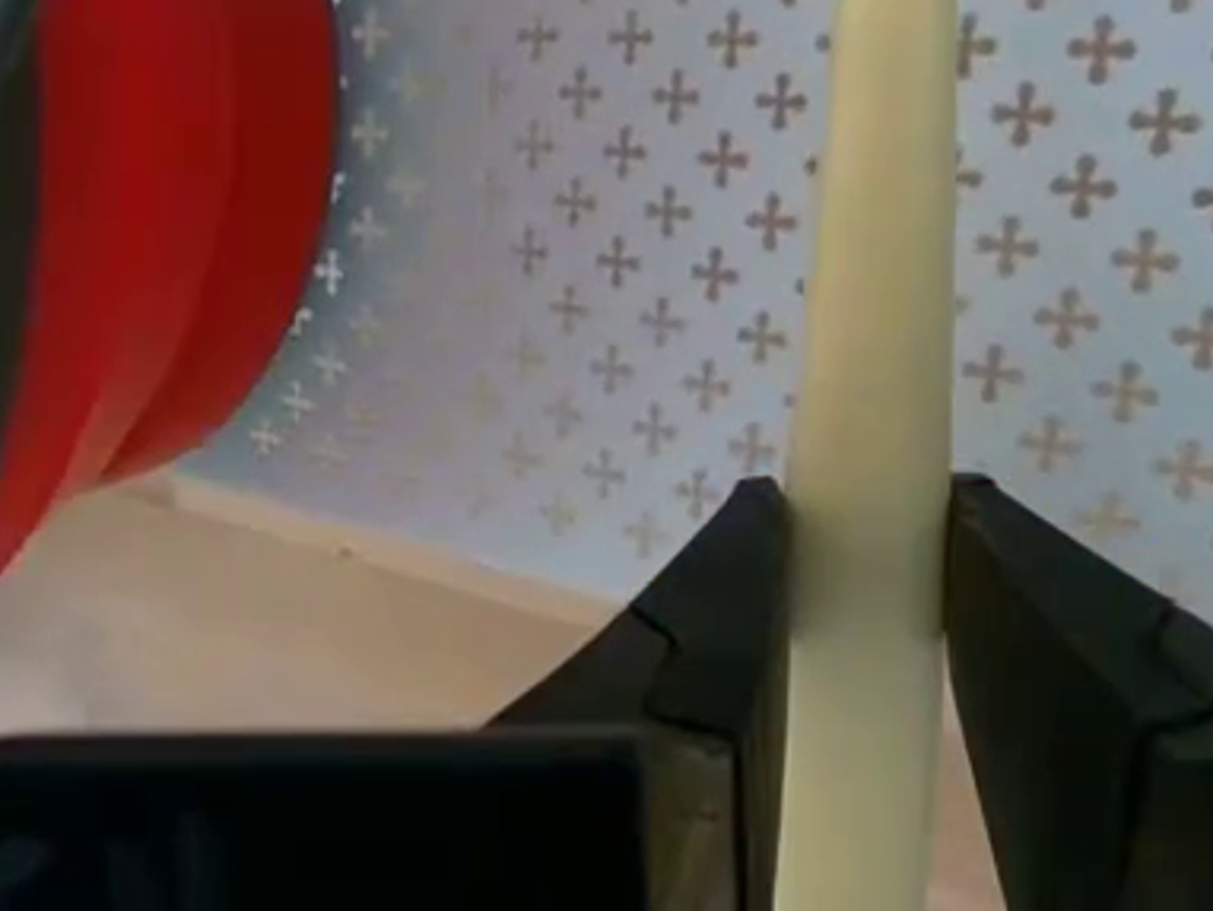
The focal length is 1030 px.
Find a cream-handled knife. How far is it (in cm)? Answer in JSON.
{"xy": [871, 246], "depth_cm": 10.3}
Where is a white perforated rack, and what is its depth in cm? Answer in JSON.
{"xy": [1166, 147], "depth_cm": 11.8}
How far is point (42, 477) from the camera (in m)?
0.118
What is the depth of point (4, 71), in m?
0.082
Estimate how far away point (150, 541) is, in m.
0.419
